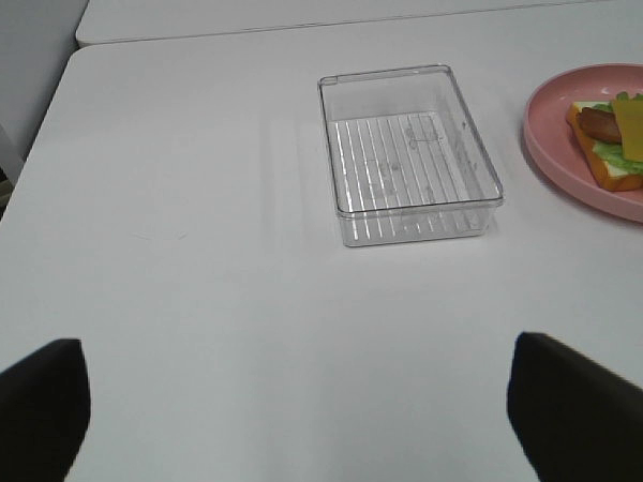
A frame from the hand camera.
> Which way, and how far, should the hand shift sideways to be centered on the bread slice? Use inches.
right 10.6 inches
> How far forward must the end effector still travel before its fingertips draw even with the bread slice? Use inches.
around 13.2 inches
